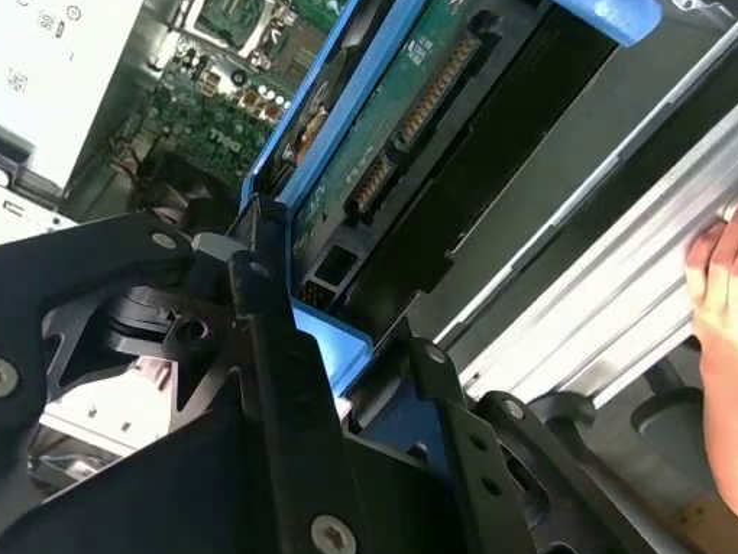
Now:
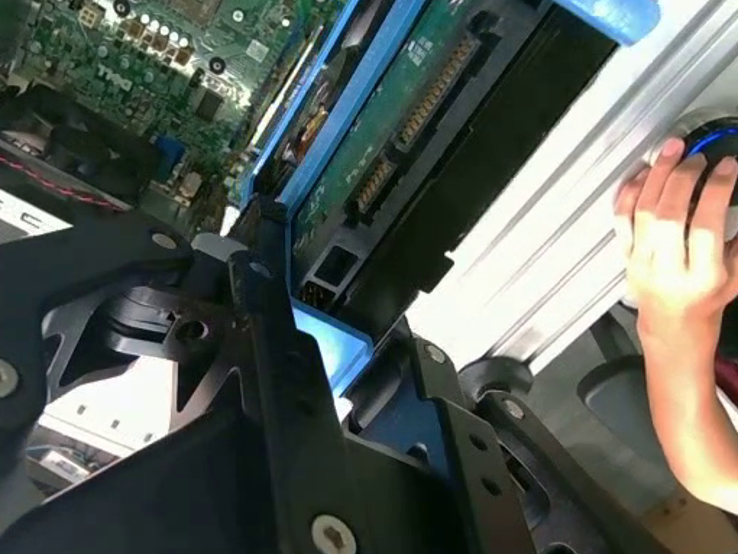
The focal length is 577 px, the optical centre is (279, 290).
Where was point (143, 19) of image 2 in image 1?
[261, 89]
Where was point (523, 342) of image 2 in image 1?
[589, 378]
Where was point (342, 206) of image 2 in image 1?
moved
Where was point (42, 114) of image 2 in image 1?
[174, 185]
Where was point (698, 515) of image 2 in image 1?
[716, 524]
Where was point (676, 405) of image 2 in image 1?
[735, 438]
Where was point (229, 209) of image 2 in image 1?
hidden
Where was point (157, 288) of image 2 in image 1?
on the gripper
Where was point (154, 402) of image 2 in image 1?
hidden
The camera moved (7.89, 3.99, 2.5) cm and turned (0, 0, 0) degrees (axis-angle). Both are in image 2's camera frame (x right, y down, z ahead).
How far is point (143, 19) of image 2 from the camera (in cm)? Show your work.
Match in image 1: (261, 89)
Lens distortion: small
Corrected for the turn = (261, 89) rotated by (0, 0, 0) degrees = (261, 89)
Parallax in x = 261 - 143 = 118 px
Pixels from centre = 261 - 279 = -18 px
Depth = (focal length × move right - pixels from centre × move ahead) / parallax = (577 × 7.89 - (-18) × 2.5) / 118 = (4552.53 - (-45)) / 118 = 4597.53 / 118 = 39.0 cm
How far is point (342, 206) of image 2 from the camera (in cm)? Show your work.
Match in image 1: it moved, so can't triangulate
Depth ≈ 12.5 cm
